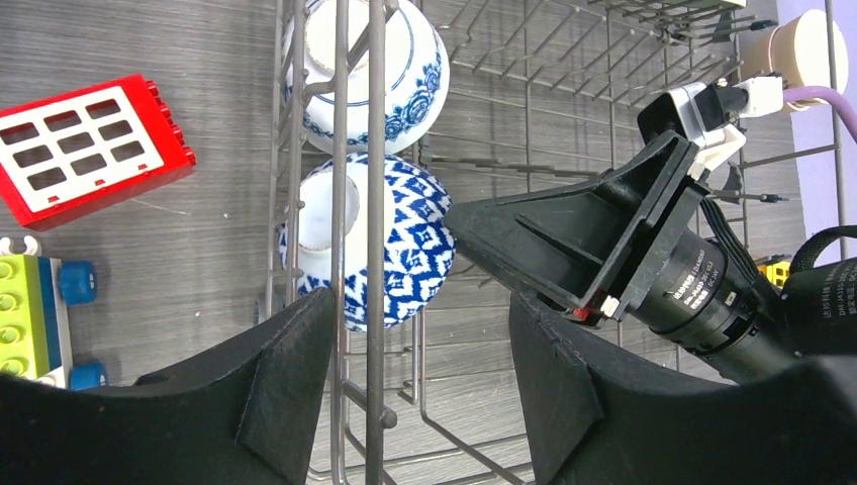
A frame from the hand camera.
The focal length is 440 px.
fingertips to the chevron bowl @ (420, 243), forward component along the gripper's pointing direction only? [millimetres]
73 millimetres.
